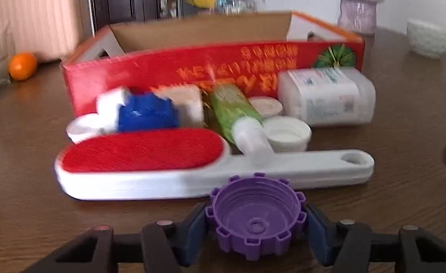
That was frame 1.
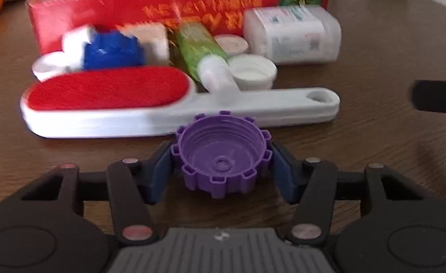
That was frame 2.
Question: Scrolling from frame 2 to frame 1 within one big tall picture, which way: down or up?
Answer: up

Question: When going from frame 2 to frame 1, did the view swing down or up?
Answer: up

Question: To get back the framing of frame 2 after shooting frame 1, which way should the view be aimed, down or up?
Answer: down

